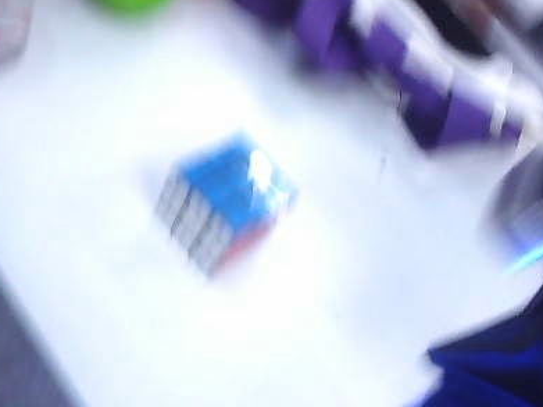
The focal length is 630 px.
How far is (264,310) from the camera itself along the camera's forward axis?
0.401m

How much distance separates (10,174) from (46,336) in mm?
110

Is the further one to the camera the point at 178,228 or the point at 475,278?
the point at 475,278

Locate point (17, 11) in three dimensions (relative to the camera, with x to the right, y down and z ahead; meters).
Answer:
(-0.162, -0.122, 0.392)

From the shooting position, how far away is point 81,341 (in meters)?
0.344

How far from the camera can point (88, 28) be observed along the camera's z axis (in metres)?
0.476

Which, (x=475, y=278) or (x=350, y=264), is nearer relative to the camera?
(x=350, y=264)

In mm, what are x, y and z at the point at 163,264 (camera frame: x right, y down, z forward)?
(-68, 38, 391)

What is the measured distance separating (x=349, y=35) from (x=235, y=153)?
7.30 inches

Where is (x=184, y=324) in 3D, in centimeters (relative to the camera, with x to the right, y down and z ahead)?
(-5.2, 7.3, 37.4)

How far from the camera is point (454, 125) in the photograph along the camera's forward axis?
1.662 ft

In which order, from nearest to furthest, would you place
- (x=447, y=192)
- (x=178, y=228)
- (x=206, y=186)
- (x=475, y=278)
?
(x=206, y=186)
(x=178, y=228)
(x=475, y=278)
(x=447, y=192)

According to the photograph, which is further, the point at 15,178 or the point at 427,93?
the point at 427,93

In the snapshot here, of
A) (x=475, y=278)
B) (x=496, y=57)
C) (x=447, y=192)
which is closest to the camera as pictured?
(x=475, y=278)

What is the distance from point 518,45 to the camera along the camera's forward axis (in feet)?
1.932

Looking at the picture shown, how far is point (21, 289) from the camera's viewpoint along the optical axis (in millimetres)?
347

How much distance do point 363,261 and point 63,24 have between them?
0.285 meters

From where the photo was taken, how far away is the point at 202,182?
0.365 metres

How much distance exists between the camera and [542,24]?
23.39 inches

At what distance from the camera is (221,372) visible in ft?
1.203

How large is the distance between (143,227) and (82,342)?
0.087 metres

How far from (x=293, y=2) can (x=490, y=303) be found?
0.935 ft

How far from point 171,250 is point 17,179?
0.106m
